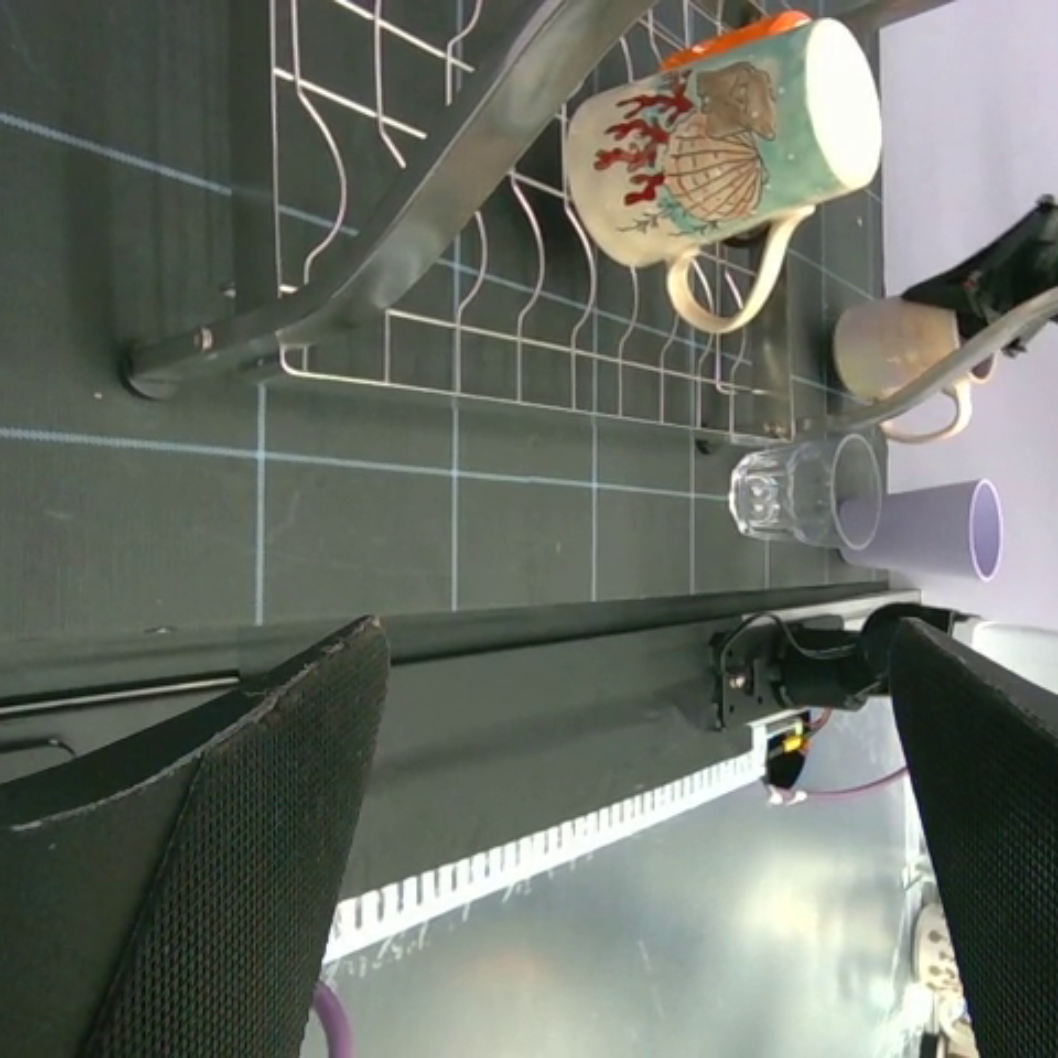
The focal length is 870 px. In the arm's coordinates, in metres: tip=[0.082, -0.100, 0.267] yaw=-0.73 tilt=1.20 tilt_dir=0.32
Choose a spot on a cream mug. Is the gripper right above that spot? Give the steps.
Cream mug: at (735, 142)
Where the gripper would land: (68, 612)
Gap right in the picture ≈ 0.207 m
Gap up in the picture ≈ 0.213 m
Picture right, in the arm's axes = (cos(yaw), sin(yaw)) = (cos(-0.73), sin(-0.73)) = (0.745, -0.667)
Picture up, in the arm's axes = (-sin(yaw), cos(yaw)) = (0.667, 0.745)
Move = gap right × picture right + gap up × picture up = 0.207 × (0.745, -0.667) + 0.213 × (0.667, 0.745) = (0.296, 0.021) m
Target = tip + move = (0.082, -0.100) + (0.296, 0.021) = (0.378, -0.079) m
Distance to move = √(0.296² + 0.021²) = 0.297 m
Lined up (within 0.02 m)? 0.297 ≥ 0.02, so no
